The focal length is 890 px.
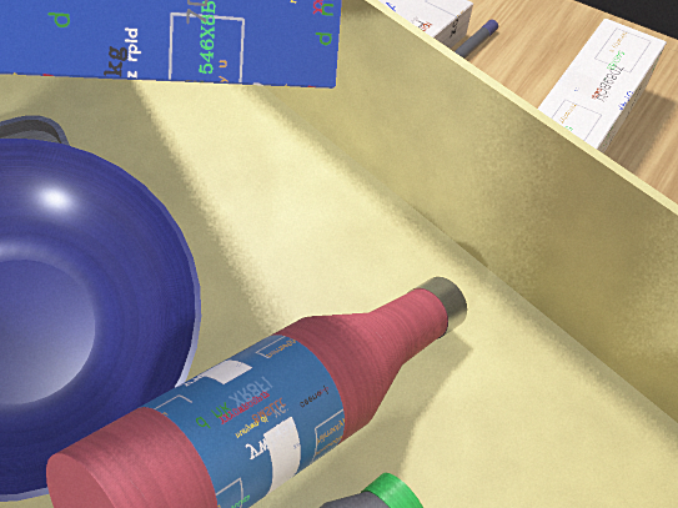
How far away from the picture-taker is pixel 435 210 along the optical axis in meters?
0.54

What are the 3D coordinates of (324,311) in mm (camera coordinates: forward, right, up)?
(497, -9, -32)

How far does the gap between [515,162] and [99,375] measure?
0.24 m

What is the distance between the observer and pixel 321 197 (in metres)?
0.55

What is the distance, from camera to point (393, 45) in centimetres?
48.6

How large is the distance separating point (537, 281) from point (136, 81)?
30.2 cm

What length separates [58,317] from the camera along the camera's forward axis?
1.493ft

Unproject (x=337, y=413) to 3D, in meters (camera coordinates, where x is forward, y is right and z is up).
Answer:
(0.390, -0.001, -0.070)

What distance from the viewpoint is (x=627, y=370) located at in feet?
1.57

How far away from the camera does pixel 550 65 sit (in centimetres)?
65.5

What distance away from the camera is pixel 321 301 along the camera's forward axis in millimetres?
501

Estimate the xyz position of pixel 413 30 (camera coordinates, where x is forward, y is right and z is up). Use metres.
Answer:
(0.471, 0.039, 0.117)

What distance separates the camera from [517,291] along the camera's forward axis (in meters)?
0.52

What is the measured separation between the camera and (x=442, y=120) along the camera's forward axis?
48.8cm
